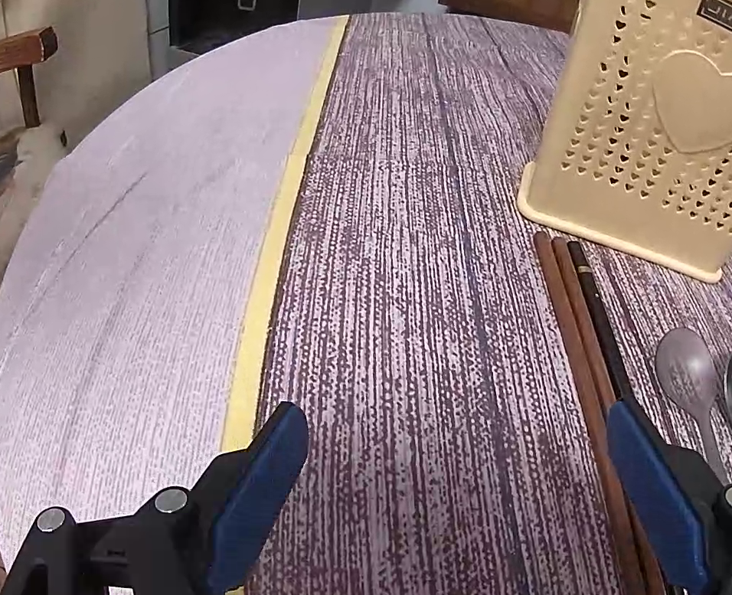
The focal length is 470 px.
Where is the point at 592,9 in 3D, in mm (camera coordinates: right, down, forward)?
(88, -120, 151)

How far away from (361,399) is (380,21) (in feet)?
1.451

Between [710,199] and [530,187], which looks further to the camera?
[530,187]

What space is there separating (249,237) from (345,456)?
11.4 centimetres

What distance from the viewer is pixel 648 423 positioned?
0.281 feet

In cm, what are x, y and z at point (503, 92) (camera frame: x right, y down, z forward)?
(10.7, -16.8, 34.5)

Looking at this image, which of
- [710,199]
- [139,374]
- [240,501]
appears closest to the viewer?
[240,501]

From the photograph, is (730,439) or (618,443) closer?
(618,443)

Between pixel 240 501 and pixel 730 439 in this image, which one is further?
pixel 730 439

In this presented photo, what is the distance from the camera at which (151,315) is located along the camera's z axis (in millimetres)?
183

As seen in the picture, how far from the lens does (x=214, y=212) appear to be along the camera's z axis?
226 mm

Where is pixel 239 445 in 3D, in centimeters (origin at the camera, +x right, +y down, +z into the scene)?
(-4.5, 5.0, 15.1)

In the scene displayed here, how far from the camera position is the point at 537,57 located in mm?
427

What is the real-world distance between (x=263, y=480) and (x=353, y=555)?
6.1 centimetres

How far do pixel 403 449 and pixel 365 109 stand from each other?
9.39 inches

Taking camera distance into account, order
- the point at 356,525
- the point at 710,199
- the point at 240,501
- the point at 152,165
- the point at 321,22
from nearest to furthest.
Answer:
the point at 240,501 → the point at 356,525 → the point at 710,199 → the point at 152,165 → the point at 321,22

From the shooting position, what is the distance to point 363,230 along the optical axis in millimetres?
223

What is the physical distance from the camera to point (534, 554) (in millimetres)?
128

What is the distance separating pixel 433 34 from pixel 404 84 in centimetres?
14.7

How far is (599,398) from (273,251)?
153 mm

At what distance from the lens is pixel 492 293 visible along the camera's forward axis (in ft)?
0.665

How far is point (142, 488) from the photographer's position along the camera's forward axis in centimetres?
13.7

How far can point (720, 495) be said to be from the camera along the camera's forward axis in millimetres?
60
